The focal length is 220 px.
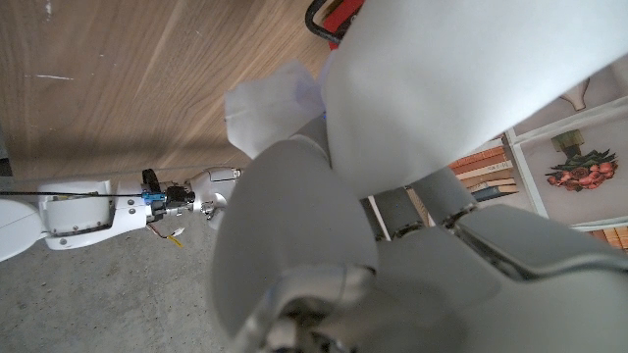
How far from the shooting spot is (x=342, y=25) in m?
0.247

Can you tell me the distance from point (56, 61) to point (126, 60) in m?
0.053

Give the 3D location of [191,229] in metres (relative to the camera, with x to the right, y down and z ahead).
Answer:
(-0.450, 0.143, 0.794)

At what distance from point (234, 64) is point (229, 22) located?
2.50 inches

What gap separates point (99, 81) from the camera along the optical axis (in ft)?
0.812

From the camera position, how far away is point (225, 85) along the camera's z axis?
328 millimetres

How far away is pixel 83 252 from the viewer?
578mm

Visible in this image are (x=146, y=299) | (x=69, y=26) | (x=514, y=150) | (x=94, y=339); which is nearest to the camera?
(x=69, y=26)

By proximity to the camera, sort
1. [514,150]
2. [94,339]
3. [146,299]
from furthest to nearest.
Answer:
[146,299] → [94,339] → [514,150]

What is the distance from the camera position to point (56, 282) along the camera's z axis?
529mm

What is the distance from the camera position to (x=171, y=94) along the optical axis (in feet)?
1.003

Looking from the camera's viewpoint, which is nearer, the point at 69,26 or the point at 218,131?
the point at 69,26

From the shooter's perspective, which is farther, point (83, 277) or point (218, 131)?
point (83, 277)

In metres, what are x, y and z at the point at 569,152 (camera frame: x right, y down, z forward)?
(0.523, -0.066, 0.447)

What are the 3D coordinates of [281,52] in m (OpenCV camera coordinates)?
(-0.047, -0.171, 0.299)

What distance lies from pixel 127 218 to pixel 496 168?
0.740 m

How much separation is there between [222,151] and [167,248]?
15.51 inches

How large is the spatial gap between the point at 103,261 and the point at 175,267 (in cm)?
18.0

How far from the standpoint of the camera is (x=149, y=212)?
1.145 feet

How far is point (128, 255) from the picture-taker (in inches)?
25.31

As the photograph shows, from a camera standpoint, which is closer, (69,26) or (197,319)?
(69,26)

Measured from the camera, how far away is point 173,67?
262 mm

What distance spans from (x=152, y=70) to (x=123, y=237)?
0.604 m
